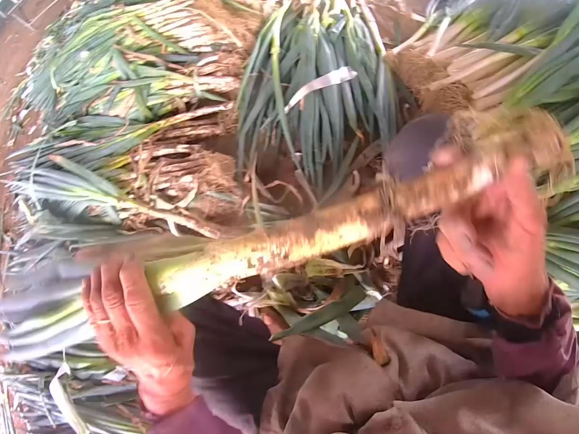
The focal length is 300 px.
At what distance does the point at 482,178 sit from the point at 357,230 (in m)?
0.092

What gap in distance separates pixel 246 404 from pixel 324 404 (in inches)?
4.98

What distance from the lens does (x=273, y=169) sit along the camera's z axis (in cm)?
84.3

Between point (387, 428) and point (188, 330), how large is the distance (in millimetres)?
204

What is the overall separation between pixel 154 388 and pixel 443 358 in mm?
313

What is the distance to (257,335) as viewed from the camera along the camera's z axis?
0.480 metres

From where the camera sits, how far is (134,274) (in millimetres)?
197

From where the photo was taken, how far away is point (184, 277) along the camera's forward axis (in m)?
0.200

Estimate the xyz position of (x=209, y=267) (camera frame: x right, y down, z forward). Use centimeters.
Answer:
(-5.5, 3.4, 19.6)

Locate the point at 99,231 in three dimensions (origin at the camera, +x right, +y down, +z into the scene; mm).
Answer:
(-596, 34, 795)

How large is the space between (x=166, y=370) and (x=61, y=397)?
779 millimetres

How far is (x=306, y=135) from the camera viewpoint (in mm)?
836

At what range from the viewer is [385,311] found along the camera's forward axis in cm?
41.9

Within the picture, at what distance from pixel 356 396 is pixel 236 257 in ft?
0.753

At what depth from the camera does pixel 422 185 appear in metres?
0.171

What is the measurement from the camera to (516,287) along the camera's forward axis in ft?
0.585

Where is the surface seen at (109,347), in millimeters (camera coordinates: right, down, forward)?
(-149, 105, 195)

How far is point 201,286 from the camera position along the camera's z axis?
20.0 cm
